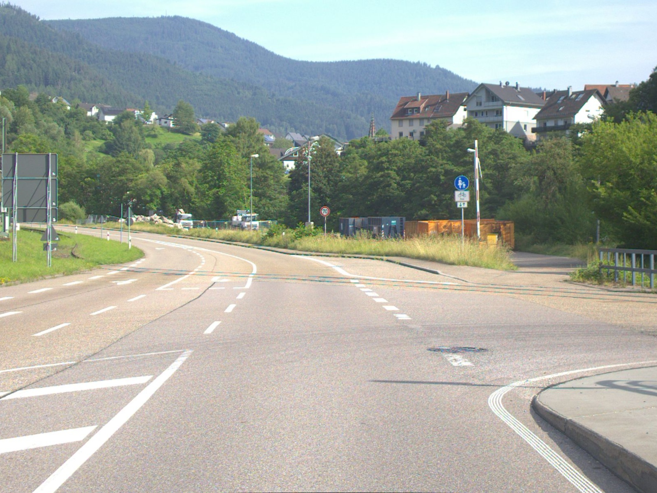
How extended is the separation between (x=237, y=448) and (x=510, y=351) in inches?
331

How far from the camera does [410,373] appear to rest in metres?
14.9

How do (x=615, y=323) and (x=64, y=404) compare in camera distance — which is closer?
(x=64, y=404)

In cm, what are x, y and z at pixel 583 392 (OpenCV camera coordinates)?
(233, 133, 1284)

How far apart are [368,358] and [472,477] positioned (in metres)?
8.07

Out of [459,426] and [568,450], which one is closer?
[568,450]

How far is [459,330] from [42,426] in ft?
36.3

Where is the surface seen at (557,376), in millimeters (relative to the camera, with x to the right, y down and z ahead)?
(2381, 1347, 14645)

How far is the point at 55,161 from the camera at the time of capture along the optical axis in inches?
2315

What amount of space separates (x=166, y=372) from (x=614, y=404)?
558cm

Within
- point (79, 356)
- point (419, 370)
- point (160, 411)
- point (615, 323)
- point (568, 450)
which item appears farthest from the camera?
point (615, 323)

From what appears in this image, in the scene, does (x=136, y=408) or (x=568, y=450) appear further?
(x=136, y=408)

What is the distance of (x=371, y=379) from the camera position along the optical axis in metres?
14.2

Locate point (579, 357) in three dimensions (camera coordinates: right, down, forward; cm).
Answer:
(305, 134, 1709)

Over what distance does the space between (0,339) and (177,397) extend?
304 inches

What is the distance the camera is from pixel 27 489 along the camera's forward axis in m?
8.24

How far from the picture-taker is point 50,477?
8.73 meters

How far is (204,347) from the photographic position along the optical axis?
1835cm

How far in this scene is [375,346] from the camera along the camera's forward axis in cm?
1830

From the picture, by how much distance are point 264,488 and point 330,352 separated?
906 cm

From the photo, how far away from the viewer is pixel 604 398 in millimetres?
12013

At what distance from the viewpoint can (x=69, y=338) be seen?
19.9 meters

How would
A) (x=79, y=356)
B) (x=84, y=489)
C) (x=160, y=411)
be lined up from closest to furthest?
(x=84, y=489) → (x=160, y=411) → (x=79, y=356)
